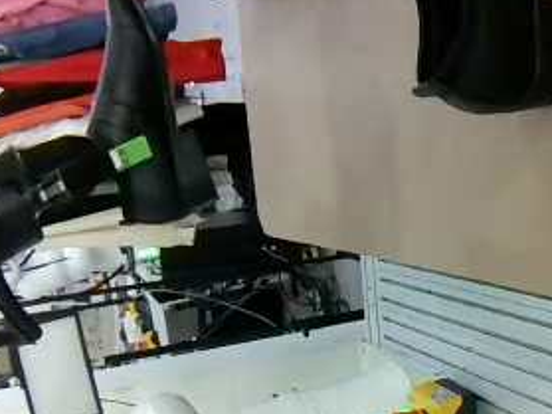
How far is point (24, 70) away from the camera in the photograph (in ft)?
6.497

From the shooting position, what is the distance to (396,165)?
696 mm

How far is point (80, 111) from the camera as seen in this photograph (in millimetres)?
1959

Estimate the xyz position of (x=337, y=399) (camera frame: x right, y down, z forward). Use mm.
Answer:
(81, 262, 959)

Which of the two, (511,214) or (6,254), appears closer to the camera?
(511,214)

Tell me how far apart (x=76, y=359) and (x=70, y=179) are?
0.618 metres

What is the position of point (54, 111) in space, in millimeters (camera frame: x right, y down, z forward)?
(-621, -274, 1945)

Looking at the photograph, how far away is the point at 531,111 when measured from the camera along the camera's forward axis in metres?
0.497

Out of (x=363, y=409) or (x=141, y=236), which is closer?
(x=363, y=409)

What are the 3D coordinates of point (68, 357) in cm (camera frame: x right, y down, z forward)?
(-35.7, 24.3, 116.7)

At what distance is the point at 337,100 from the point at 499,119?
0.298m

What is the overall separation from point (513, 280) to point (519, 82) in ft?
0.569

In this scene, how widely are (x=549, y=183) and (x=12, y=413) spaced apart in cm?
116.6

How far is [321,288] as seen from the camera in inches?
133.52

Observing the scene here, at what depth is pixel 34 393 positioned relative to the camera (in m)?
1.155

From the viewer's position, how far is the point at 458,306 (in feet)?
2.850

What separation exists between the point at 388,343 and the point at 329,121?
0.393 m

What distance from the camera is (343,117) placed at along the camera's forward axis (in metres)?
0.800

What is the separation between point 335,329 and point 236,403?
0.241m

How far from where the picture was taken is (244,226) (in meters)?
3.146

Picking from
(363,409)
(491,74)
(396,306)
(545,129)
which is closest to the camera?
(491,74)

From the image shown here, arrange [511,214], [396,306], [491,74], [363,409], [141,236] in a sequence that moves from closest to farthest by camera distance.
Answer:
[491,74] < [511,214] < [363,409] < [396,306] < [141,236]

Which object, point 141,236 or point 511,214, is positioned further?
point 141,236
